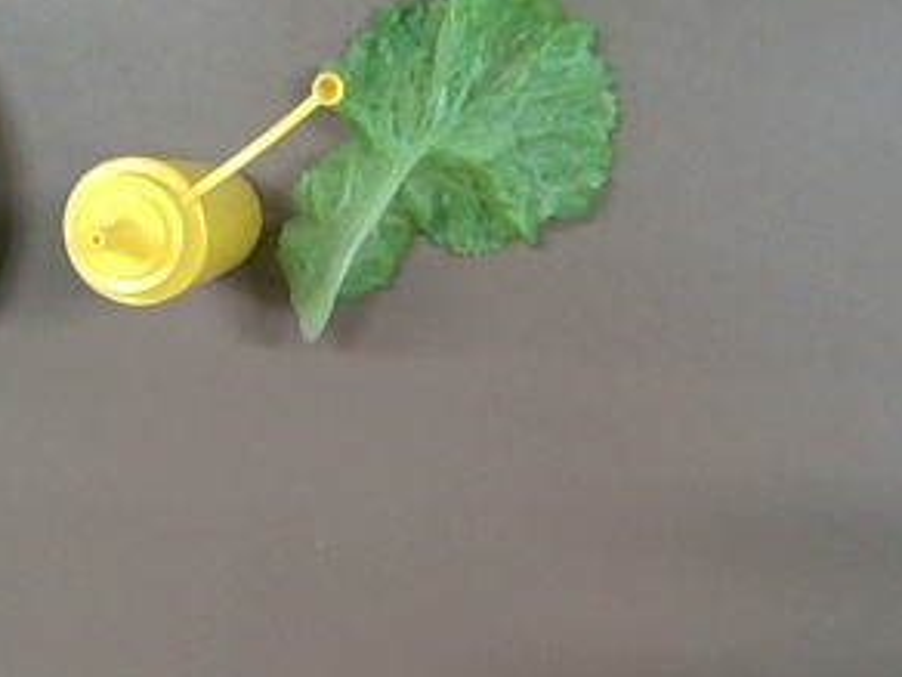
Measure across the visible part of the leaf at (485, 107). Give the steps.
Physical size ≈ 14.0 cm
Opposite edges: (294, 194), (601, 55)
Size in pixels = √((601 - 294)² + (194 - 55)²) = 337 px
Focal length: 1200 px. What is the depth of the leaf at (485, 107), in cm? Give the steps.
Distance from the camera = focal length × physical size / size in pixels = 1200 × 14.0 / 337 = 49.9 cm
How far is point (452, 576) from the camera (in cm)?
56.5
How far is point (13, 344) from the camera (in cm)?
54.3
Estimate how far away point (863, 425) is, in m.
0.539
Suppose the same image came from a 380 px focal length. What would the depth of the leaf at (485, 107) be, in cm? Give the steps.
Distance from the camera = focal length × physical size / size in pixels = 380 × 14.0 / 337 = 15.8 cm
